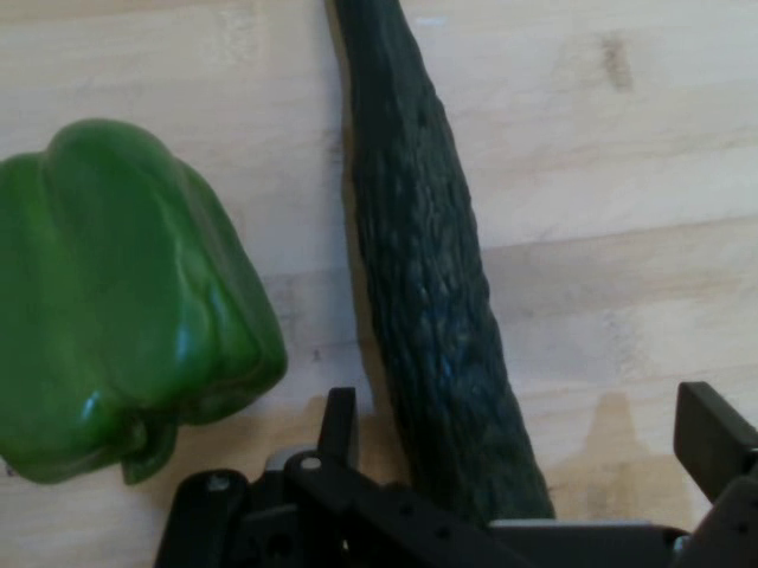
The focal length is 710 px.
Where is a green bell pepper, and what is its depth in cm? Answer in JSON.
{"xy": [140, 331], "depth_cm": 15.7}
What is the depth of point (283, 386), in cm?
21.8
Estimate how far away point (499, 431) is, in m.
0.185
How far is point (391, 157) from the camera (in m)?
0.200
